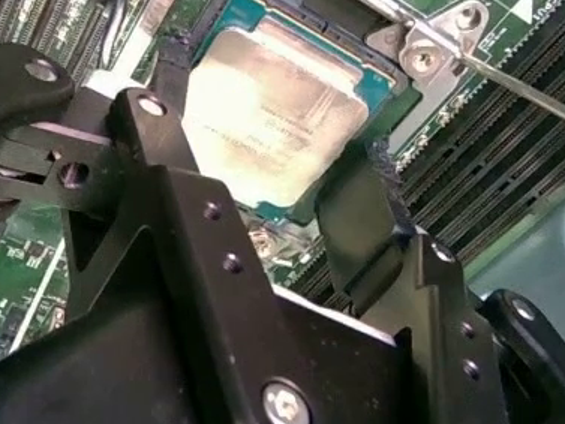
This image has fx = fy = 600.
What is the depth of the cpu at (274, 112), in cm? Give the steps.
True span: about 4.4 cm
Edges: (192, 69), (342, 149)
Span in the image = sqrt((342 - 192)^2 + (149 - 69)^2) = 170 px
Distance = focal length * true span / span in the image = 600 * 4.4 / 170 = 15.5 cm
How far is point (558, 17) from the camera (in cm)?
13.9
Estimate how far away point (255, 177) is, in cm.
15.7
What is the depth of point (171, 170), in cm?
8.9
